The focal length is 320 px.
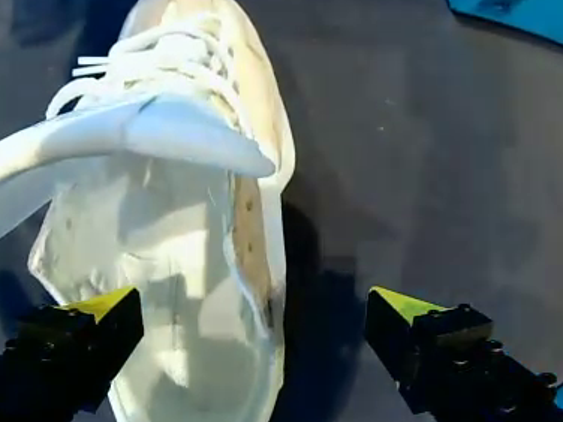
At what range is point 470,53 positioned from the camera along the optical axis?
0.218 metres

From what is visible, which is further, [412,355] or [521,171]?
[521,171]

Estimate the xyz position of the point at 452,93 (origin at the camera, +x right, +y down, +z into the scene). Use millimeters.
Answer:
(141, -90, 216)

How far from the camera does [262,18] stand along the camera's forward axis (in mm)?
208

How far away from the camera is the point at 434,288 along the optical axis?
0.695 feet

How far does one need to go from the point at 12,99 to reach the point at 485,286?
1.444 ft

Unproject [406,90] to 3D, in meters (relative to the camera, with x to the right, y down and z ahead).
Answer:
(0.096, -0.088, 0.213)

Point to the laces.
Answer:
(145, 57)

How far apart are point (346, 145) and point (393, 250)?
0.080m

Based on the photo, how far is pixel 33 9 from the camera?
0.642 feet

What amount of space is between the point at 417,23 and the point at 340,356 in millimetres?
271

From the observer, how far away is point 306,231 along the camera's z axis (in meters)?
0.208

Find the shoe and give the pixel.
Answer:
[190, 261]

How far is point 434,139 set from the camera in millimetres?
214

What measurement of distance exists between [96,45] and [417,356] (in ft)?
0.939

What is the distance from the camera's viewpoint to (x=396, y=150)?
21.2 centimetres

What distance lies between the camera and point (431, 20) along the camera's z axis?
217mm

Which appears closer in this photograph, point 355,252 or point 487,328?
point 487,328
